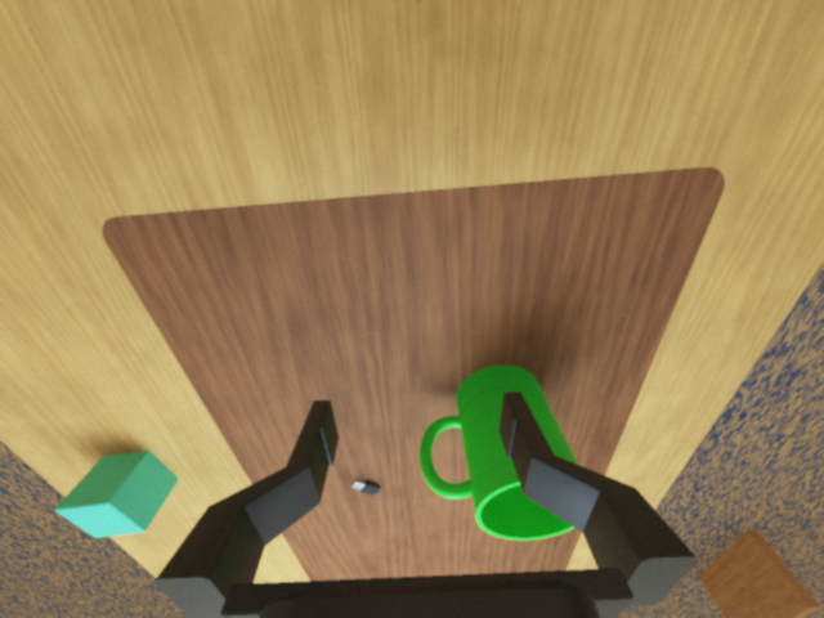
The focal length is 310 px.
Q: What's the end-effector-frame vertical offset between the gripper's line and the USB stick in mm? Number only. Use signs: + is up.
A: -244
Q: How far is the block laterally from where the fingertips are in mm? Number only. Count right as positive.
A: -278
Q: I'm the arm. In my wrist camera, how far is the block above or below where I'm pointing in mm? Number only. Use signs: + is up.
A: -190
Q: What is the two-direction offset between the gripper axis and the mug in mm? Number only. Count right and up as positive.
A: 52, -84
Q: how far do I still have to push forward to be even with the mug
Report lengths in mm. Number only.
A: 39
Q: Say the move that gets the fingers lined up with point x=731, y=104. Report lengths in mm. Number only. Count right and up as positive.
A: 181, 122
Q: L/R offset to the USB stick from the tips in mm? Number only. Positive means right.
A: -51
